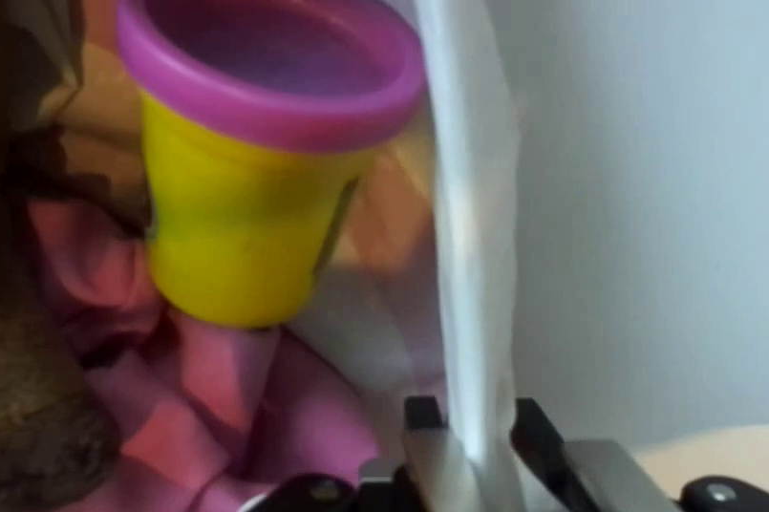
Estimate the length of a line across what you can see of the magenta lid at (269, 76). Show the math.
Physical size ~ 4.5 cm
Endpoints: (133, 76), (425, 76)
Size in pixels = 425 - 133 = 292 px
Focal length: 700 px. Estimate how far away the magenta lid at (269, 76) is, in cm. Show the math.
Depth = focal length * physical size / size in pixels = 700 * 4.5 / 292 = 10.8 cm
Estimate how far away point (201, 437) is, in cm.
15.7
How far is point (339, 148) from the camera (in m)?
0.11
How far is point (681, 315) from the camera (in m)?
0.16
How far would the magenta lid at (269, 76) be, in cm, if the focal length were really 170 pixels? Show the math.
Depth = focal length * physical size / size in pixels = 170 * 4.5 / 292 = 2.6 cm
